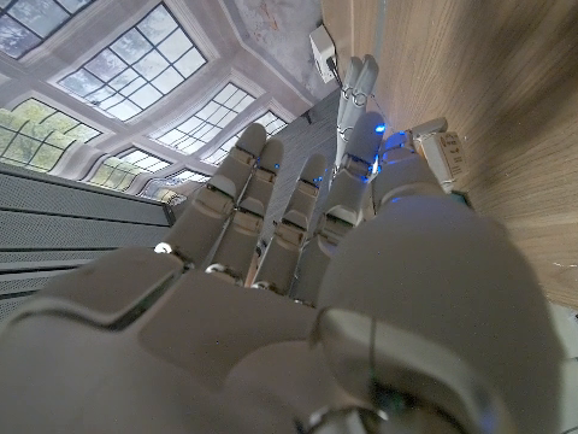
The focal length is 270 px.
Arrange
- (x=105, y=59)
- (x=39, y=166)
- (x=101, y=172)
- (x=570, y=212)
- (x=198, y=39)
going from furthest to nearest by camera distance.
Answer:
(x=101, y=172) > (x=39, y=166) > (x=198, y=39) > (x=105, y=59) > (x=570, y=212)

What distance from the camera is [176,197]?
121.7cm

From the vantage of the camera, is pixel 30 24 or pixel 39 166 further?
pixel 39 166

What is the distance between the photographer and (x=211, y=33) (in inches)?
23.93

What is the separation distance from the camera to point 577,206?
25.9 centimetres

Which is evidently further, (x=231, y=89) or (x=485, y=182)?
(x=231, y=89)

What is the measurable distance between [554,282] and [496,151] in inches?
6.74

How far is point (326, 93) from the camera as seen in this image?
3.451ft

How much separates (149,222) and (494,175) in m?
2.240

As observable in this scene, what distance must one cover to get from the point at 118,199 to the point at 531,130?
221.7 centimetres

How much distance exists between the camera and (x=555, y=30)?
0.206 meters

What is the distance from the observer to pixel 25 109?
0.562 m

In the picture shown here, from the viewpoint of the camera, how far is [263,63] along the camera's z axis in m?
0.787

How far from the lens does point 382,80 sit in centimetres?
56.4

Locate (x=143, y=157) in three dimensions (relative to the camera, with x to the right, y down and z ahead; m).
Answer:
(-0.470, -0.177, 0.860)

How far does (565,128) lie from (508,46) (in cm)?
8.2

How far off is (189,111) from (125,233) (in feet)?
4.694

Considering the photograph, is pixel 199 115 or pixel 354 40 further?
pixel 199 115

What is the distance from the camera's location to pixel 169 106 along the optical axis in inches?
28.34

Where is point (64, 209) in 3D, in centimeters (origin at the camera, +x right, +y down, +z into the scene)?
(-129.3, -3.9, 151.1)

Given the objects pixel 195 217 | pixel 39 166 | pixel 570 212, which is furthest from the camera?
pixel 39 166

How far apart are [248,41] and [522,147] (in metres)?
0.629

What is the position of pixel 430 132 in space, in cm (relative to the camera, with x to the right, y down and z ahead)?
(11.5, -6.4, 22.4)
